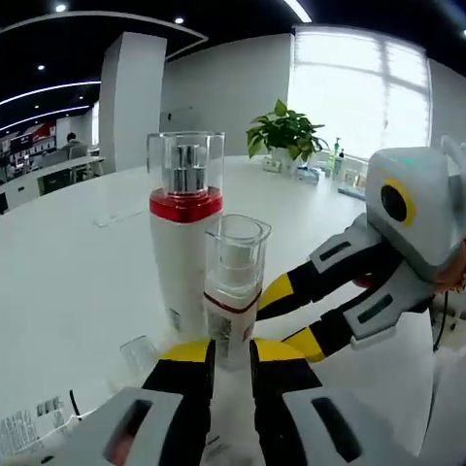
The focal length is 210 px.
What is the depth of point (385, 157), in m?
0.081
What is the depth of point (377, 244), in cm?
12.2
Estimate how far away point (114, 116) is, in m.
1.743
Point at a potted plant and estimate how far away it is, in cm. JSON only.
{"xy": [284, 131], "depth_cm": 84.0}
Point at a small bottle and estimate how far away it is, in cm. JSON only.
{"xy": [226, 251], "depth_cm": 9.6}
